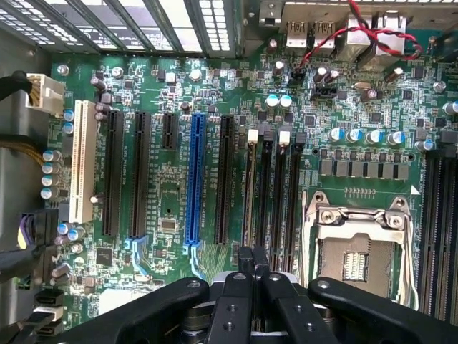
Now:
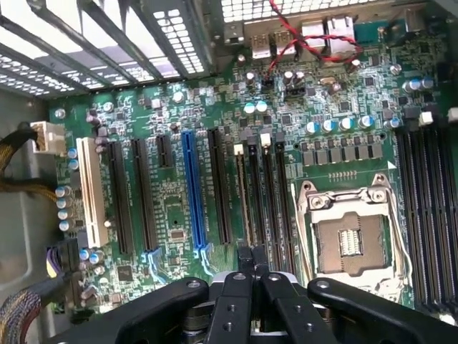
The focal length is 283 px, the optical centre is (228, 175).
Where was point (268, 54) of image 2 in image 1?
[304, 45]
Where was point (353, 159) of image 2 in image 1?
[375, 176]
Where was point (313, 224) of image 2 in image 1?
[318, 240]
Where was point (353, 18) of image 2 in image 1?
[407, 19]
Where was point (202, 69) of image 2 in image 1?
[228, 48]
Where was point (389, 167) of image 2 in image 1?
[412, 192]
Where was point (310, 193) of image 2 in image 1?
[322, 206]
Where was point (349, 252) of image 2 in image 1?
[352, 277]
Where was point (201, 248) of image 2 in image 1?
[192, 244]
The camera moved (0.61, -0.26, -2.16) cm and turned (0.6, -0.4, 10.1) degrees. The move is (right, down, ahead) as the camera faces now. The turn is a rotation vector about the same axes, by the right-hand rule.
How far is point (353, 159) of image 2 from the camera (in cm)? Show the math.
Match in image 1: (375, 176)
Lens distortion: small
Corrected for the turn = (375, 176) rotated by (-0.6, 0.4, -10.1) degrees = (376, 153)
Parallax in x = 376 − 353 = 23 px
Pixels from centre = 376 − 228 = 148 px
Depth = (focal length × move right − pixels from centre × move ahead) ÷ parallax = (283 × 0.61 − 148 × (-2.16)) ÷ 23 = (172.63 − (-319.68)) ÷ 23 = 492.31 ÷ 23 = 21.4 cm
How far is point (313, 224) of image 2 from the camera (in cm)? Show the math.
Match in image 1: (318, 240)
Lens distortion: small
Corrected for the turn = (318, 240) rotated by (-0.6, 0.4, -10.1) degrees = (331, 226)
Parallax in x = 331 − 313 = 18 px
Pixels from centre = 331 − 228 = 103 px
Depth = (focal length × move right − pixels from centre × move ahead) ÷ parallax = (283 × 0.61 − 103 × (-2.16)) ÷ 18 = (172.63 − (-222.48)) ÷ 18 = 395.11 ÷ 18 = 22.0 cm
